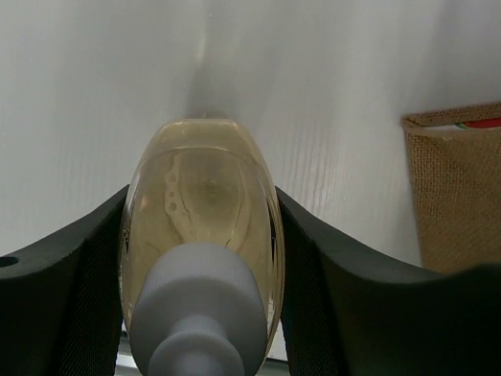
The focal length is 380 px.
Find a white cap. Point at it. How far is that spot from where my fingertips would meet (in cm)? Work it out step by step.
Where the fingertips would meet: at (204, 190), depth ≈ 14.9 cm
White cap: at (199, 320), depth ≈ 8.8 cm
Forward = object depth - fingertip depth = 8.8 - 14.9 = -6.1 cm
Right of the fingertips ≈ -0.1 cm
Down from the fingertips ≈ 2.4 cm
Total distance = sqrt(forward^2 + right^2 + down^2) = sqrt((-6.1)^2 + (-0.1)^2 + 2.4^2) = 6.6 cm
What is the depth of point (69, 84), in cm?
28.1
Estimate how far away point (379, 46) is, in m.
0.27
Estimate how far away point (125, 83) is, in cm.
27.9
